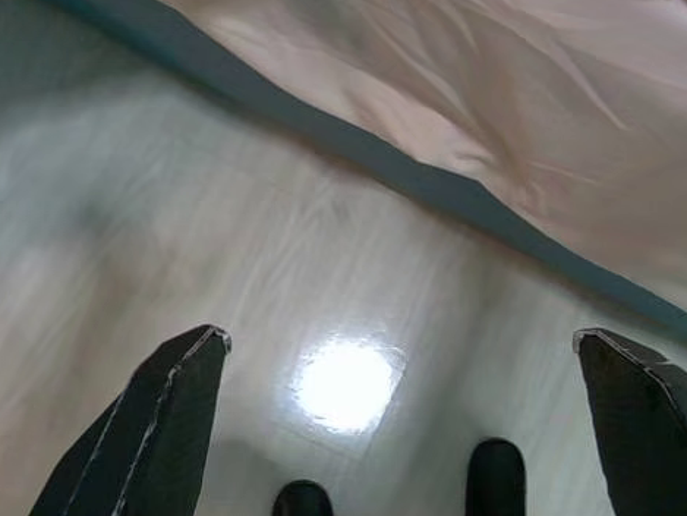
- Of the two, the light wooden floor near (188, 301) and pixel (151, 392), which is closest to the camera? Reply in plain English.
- Between the light wooden floor near (188, 301) and pixel (151, 392), the one closer to the camera is pixel (151, 392).
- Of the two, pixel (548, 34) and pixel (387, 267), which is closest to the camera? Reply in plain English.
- Between pixel (548, 34) and pixel (387, 267), the one closer to the camera is pixel (548, 34).
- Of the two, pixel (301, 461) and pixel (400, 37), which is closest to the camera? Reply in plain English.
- Between pixel (301, 461) and pixel (400, 37), the one closer to the camera is pixel (400, 37).
